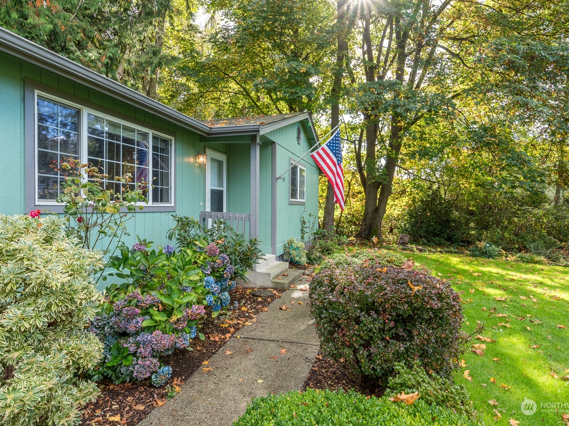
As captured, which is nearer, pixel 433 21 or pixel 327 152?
pixel 327 152

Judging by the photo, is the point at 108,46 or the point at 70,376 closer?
the point at 70,376

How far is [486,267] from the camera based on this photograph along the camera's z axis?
846 centimetres

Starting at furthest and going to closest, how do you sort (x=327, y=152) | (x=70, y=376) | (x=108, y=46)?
(x=108, y=46) > (x=327, y=152) > (x=70, y=376)

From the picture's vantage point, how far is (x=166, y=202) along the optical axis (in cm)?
525

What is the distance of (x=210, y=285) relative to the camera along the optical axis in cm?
370

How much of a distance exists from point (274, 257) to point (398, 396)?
16.4 feet

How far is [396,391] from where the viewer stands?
1.98 meters

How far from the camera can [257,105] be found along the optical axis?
14.4 metres

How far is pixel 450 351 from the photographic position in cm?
236

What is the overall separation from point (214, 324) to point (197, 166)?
3.18 metres

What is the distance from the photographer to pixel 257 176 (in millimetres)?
5739

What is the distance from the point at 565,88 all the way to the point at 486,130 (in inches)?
80.5

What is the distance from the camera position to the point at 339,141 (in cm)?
770

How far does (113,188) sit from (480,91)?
10.2 m

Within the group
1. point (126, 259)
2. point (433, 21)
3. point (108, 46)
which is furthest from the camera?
point (433, 21)

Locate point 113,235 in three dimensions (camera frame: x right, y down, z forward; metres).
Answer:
(-2.23, 0.29, 4.07)

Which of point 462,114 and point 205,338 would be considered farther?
point 462,114

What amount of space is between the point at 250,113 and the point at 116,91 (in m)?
11.4

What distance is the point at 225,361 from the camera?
3151 millimetres

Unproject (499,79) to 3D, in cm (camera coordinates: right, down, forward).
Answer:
(649, -403, 964)

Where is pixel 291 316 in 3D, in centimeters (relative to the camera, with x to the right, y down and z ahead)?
(9, 144, 437)

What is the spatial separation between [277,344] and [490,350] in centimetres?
238
